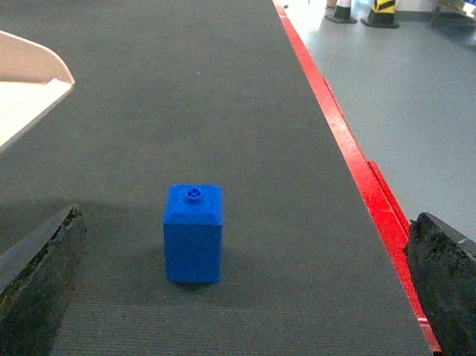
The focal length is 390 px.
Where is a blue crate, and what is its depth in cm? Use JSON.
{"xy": [194, 219], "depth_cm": 30.0}
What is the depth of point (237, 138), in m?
0.546
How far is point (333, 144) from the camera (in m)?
0.537
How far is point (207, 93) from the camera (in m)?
0.674
